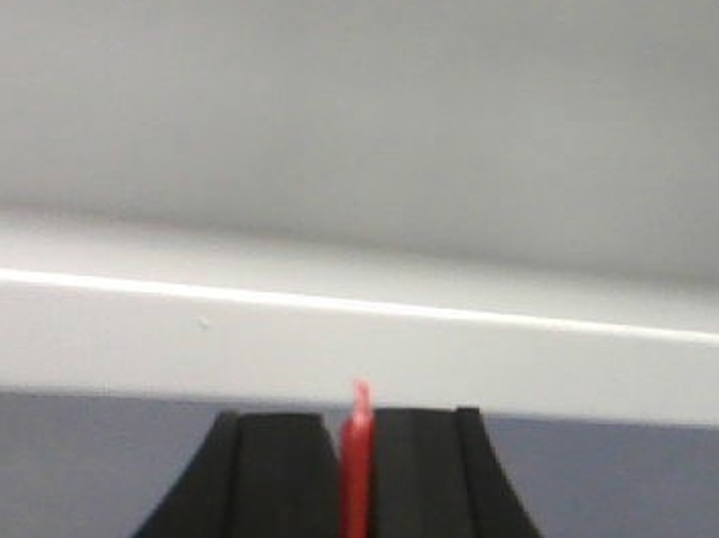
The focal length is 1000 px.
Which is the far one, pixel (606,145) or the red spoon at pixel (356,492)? pixel (606,145)
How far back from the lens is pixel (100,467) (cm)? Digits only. 50.3
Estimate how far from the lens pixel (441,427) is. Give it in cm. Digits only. 10.3
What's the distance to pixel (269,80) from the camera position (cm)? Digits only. 51.0
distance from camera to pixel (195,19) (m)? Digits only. 0.495
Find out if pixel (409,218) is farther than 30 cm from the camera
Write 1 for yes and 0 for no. 1
